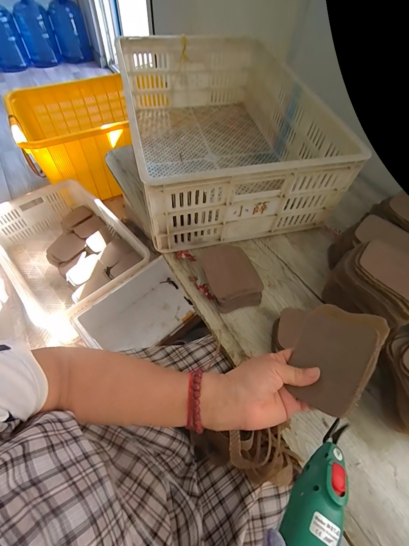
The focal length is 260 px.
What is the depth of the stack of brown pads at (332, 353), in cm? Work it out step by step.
Edge pixels: (367, 314), (327, 415)
True size ≈ 13.0 cm
Apparent size = sqrt((367 - 327)^2 + (415 - 314)^2) = 109 px
Depth = focal length * true size / apparent size = 260 * 13.0 / 109 = 31.0 cm
